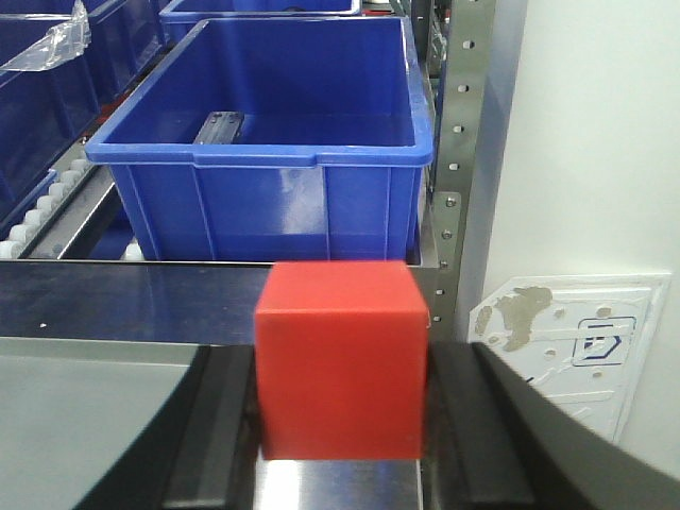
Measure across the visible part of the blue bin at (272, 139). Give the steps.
Physical size ≈ 35.1 cm
Edge pixels: (90, 141), (431, 138)
Apparent size = sqrt((431 - 90)^2 + (141 - 138)^2) = 341 px
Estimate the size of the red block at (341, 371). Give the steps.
Physical size ≈ 4.6 cm
Edge pixels: (341, 262), (341, 458)
Apparent size = 458 - 262 = 196 px
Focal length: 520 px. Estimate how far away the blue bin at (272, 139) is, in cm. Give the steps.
Distance = focal length * physical size / apparent size = 520 * 35.1 / 341 = 53.5 cm
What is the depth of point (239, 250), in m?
0.608
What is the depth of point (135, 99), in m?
0.624
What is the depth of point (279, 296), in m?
0.111
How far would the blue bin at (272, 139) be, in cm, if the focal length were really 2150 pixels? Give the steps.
Distance = focal length * physical size / apparent size = 2150 * 35.1 / 341 = 221.3 cm
